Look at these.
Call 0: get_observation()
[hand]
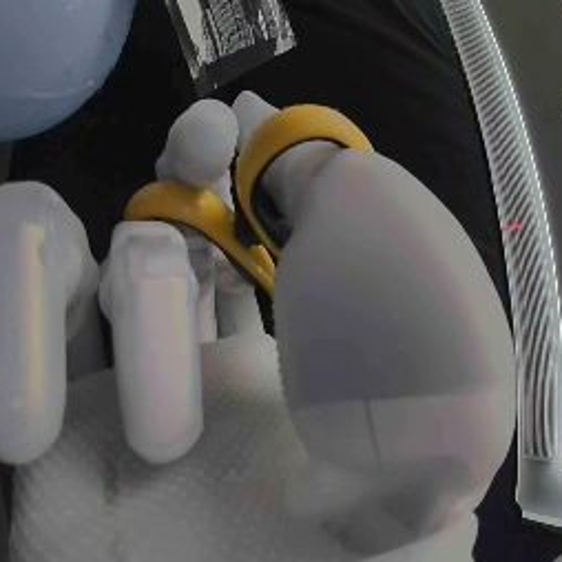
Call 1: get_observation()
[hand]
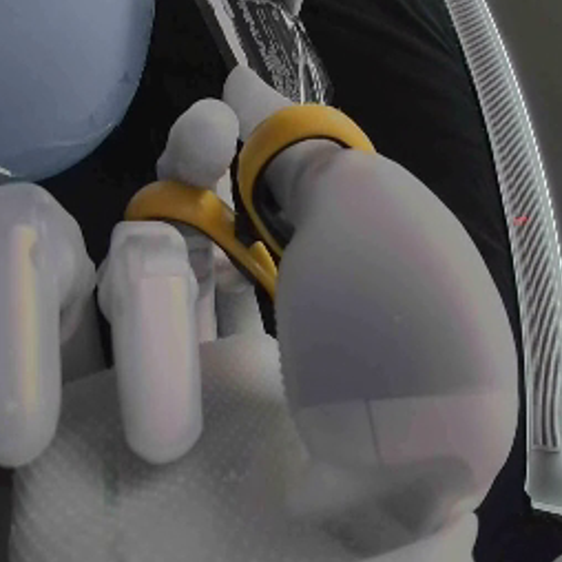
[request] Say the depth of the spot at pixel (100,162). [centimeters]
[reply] It's 56.8 centimeters away.
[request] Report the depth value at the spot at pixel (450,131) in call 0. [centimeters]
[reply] Estimated at 112.4 centimeters.
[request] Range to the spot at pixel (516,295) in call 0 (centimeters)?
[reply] Maybe 115.0 centimeters.
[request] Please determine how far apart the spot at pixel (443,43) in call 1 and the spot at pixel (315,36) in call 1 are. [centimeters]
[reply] Around 84.8 centimeters, point to point.
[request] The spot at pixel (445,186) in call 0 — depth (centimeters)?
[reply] I'd estimate 105.9 centimeters.
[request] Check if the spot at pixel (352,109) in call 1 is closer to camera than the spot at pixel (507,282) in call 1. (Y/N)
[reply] Y
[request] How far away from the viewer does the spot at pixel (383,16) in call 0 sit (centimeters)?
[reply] Around 102.3 centimeters.
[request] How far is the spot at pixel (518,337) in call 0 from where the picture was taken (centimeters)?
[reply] The spot at pixel (518,337) in call 0 sits about 112.5 centimeters away.
